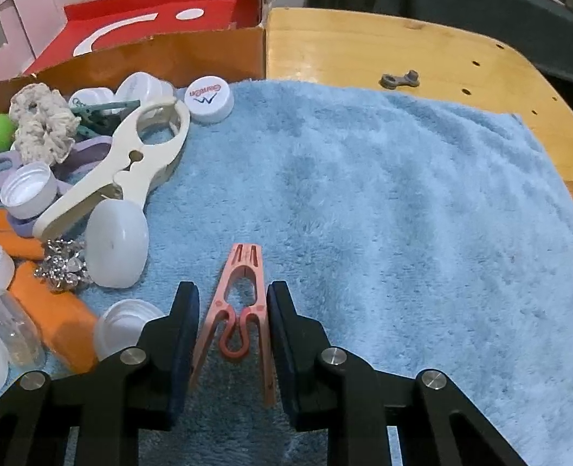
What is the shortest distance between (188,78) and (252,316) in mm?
174

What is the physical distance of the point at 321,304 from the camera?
0.14m

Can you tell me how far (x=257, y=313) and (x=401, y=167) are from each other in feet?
0.42

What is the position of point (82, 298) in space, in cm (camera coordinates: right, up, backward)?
(-9.2, -3.2, -13.2)

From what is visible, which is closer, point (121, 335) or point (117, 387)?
point (117, 387)

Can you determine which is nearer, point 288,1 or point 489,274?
point 489,274

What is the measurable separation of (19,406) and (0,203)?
178 mm

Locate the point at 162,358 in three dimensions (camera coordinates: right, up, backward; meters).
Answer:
(-0.028, -0.031, -0.072)

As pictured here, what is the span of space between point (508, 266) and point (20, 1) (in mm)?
493

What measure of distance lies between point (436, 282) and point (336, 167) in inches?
3.25

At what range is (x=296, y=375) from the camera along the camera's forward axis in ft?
0.24

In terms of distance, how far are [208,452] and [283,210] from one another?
0.381 feet

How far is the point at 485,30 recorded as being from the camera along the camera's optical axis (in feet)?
1.71

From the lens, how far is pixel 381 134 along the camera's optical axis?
20.3cm

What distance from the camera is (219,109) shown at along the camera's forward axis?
192 millimetres

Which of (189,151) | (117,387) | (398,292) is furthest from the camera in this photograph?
(189,151)

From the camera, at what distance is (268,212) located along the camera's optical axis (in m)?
0.17

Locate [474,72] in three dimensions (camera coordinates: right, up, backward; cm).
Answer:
(20.6, 15.9, -28.3)

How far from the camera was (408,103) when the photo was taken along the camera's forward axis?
0.723ft

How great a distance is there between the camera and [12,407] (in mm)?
45

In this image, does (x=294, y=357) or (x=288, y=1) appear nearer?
(x=294, y=357)

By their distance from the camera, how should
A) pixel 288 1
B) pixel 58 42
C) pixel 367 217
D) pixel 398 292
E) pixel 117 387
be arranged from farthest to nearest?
pixel 288 1, pixel 58 42, pixel 367 217, pixel 398 292, pixel 117 387

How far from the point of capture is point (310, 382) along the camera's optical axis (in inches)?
2.85
